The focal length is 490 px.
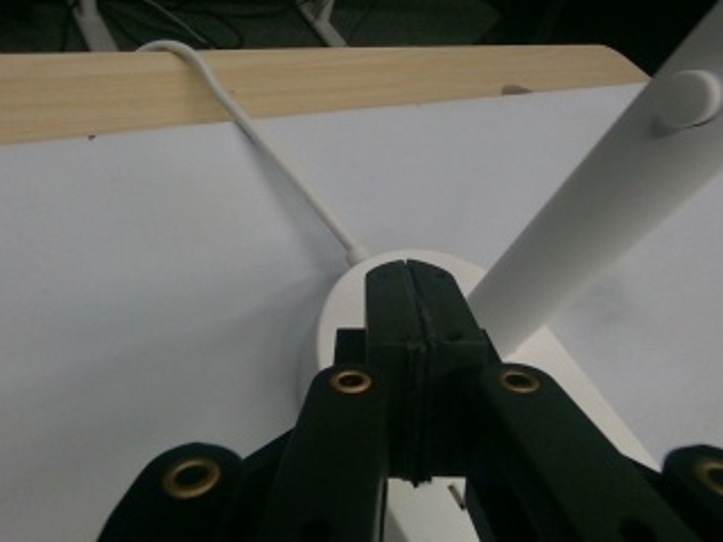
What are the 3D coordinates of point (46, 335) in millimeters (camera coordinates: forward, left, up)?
(163, 106, -22)

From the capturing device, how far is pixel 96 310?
6.85 inches

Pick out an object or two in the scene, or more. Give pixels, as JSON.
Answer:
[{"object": "white power cord", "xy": [265, 136]}]

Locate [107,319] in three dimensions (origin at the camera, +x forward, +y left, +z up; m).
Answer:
(0.173, 0.091, -0.017)

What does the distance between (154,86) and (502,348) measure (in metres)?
0.258

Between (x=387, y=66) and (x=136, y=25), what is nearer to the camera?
(x=387, y=66)

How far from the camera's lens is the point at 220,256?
0.204 metres

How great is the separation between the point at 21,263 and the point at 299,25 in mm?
1940

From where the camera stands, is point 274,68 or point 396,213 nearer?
point 396,213

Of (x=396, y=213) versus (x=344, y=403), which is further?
(x=396, y=213)

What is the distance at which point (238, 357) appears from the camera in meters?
0.180

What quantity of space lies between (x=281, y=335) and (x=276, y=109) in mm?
178

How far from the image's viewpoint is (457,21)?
7.417 ft

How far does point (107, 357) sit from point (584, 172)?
156mm

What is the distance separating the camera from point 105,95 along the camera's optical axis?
27.3cm

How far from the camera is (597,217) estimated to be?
10.7cm

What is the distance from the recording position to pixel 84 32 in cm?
144.3

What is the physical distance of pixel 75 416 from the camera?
152 millimetres
